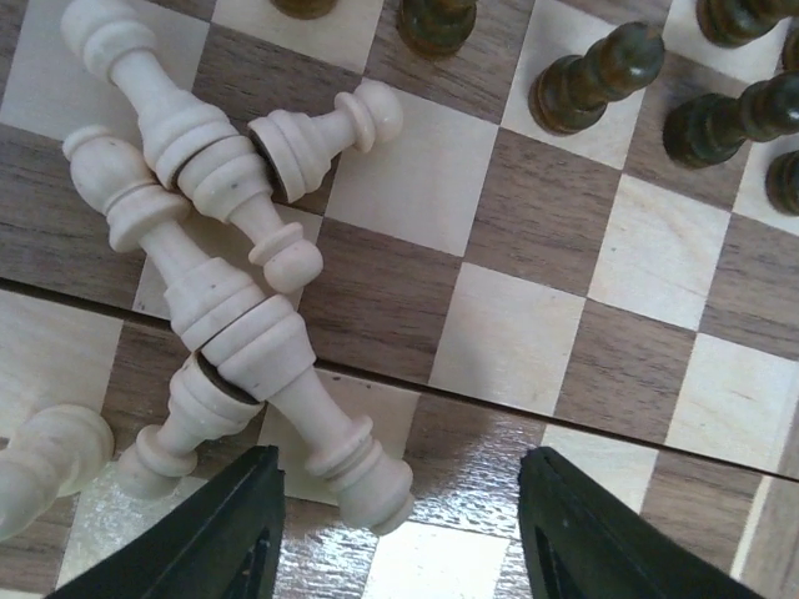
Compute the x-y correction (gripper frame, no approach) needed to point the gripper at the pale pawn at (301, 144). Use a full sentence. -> In the tool frame, pointing the fingers straight at the pale pawn at (301, 144) calls for a shift of 1.8 centimeters left and 6.1 centimeters up.
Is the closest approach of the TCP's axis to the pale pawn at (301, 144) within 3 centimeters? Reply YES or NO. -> NO
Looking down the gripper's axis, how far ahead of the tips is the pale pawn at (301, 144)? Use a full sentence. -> The approach-axis offset between the TCP and the pale pawn at (301, 144) is 1.6 centimeters.
